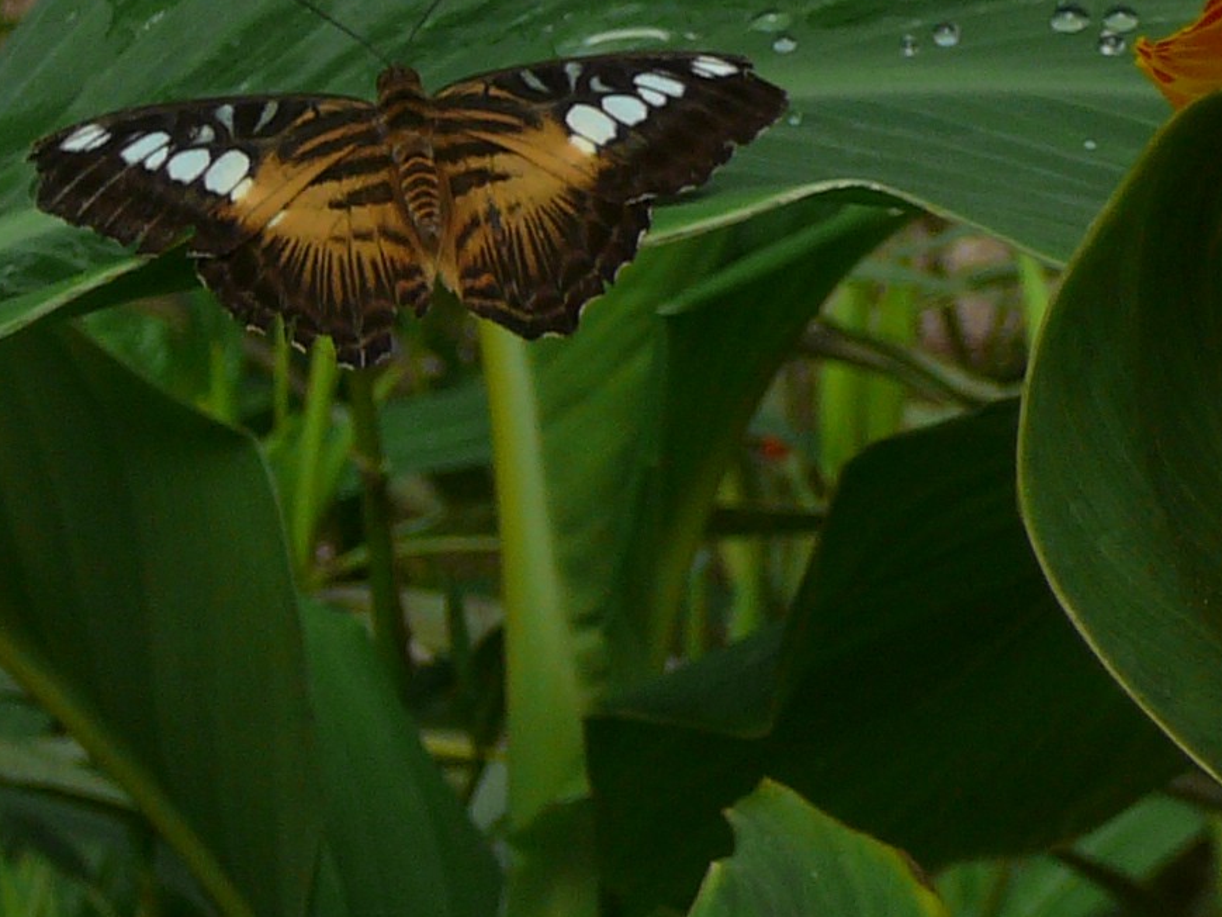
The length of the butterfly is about 10 cm.
